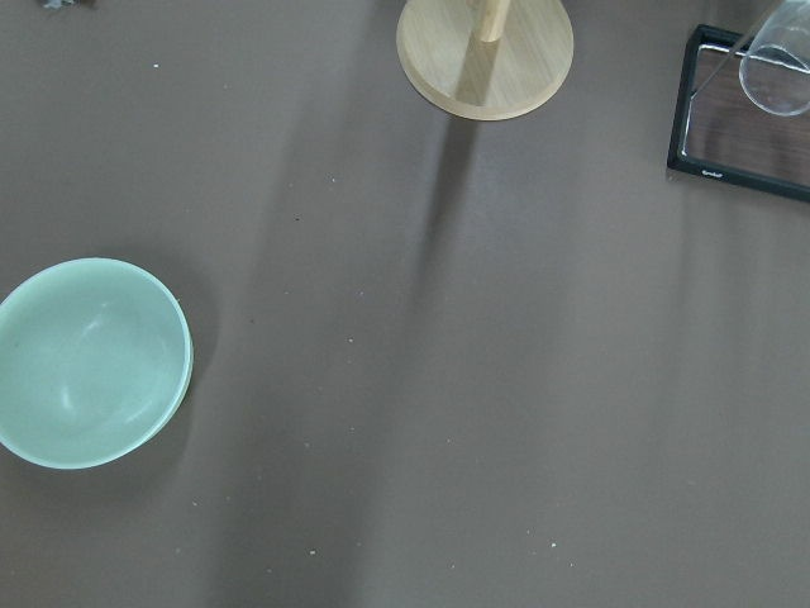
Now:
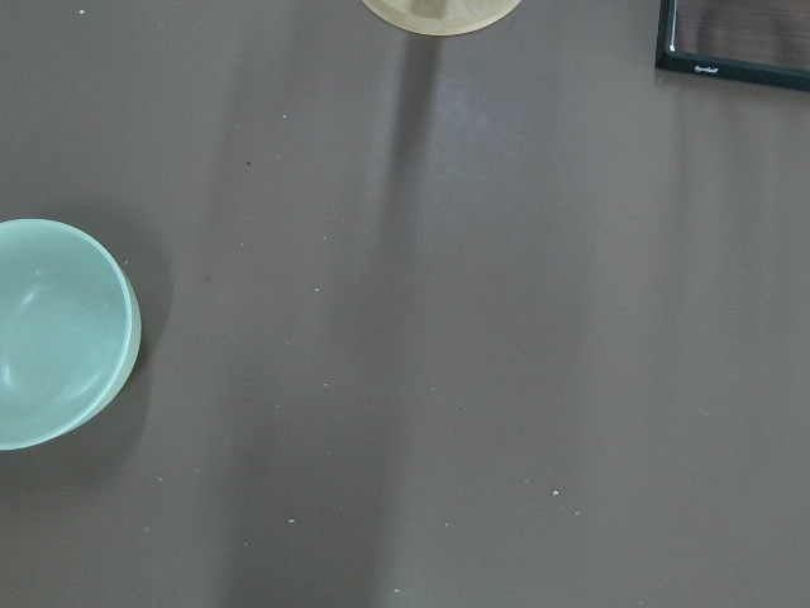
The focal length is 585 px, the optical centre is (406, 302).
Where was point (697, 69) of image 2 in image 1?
[704, 172]
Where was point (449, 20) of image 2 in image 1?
[488, 108]
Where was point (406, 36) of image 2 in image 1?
[449, 117]
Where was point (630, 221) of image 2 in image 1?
[636, 303]
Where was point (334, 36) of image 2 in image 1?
[384, 111]
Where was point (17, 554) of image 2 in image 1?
[56, 562]
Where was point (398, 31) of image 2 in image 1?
[441, 112]
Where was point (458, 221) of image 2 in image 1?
[483, 289]
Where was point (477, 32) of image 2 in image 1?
[512, 120]
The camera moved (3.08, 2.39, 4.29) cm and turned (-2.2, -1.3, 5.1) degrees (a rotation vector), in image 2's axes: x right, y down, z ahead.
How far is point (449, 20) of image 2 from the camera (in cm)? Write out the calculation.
In image 1: (488, 108)
Lens distortion: small
Without the rotation = (488, 108) rotated by (2.2, 1.3, -5.1) degrees = (484, 75)
Disparity in y = 75 − 20 = 55 px
Pixels from centre = 75 − 302 = -227 px
Depth = (focal length × move down − pixels from centre × move ahead) / disparity = (585 × 2.39 − (-227) × 4.29) / 55 = (1398.15 − (-973.83)) / 55 = 2371.98 / 55 = 43.1 cm
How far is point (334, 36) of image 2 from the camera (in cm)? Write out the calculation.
In image 1: (384, 111)
Lens distortion: small
Without the rotation = (384, 111) rotated by (2.2, 1.3, -5.1) degrees = (379, 88)
Disparity in y = 88 − 36 = 52 px
Pixels from centre = 88 − 302 = -214 px
Depth = (focal length × move down − pixels from centre × move ahead) / disparity = (585 × 2.39 − (-214) × 4.29) / 52 = (1398.15 − (-918.06)) / 52 = 2316.21 / 52 = 44.5 cm
